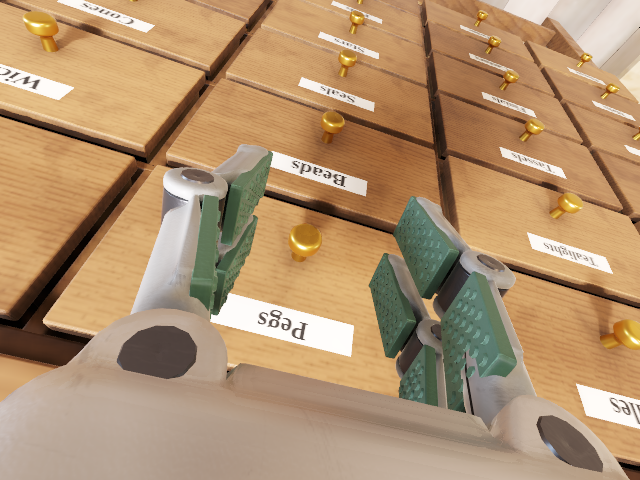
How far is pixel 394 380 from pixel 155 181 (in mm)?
211

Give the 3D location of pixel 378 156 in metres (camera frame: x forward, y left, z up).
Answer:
(0.315, -0.059, 0.084)

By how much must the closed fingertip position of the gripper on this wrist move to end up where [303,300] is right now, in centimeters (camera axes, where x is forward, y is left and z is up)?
(7.5, 1.3, -3.9)

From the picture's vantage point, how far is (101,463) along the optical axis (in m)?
0.025

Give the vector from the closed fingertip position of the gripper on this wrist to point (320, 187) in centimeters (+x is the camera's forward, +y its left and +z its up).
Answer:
(13.8, 0.2, 4.6)

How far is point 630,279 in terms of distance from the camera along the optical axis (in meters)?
0.308

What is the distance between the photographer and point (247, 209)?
10.2 centimetres

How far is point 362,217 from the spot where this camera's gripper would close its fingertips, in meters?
0.143

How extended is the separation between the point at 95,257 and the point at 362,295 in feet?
0.549

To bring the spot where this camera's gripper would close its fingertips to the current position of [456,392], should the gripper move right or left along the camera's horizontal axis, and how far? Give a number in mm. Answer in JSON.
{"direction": "right", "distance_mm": 27}

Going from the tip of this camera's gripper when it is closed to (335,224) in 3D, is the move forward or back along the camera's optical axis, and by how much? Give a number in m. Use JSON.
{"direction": "forward", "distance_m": 0.119}

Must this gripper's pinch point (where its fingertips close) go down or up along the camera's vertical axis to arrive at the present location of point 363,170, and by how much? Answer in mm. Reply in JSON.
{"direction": "up", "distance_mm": 66}

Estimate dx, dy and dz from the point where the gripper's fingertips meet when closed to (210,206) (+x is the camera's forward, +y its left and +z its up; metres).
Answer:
(-0.056, 0.028, 0.009)

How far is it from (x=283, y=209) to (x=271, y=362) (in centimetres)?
11.4

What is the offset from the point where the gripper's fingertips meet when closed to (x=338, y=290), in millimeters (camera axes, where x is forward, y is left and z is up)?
(86, -10, -34)

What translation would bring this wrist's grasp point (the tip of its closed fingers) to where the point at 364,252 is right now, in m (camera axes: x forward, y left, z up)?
(0.111, -0.032, -0.009)

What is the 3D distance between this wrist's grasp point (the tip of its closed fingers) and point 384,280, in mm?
33

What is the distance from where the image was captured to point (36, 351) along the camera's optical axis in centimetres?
16.3

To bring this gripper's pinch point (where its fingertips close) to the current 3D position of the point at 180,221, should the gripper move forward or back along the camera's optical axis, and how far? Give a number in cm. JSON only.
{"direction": "back", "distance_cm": 6.0}

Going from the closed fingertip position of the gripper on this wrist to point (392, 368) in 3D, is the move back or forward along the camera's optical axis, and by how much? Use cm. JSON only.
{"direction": "forward", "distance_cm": 6.4}
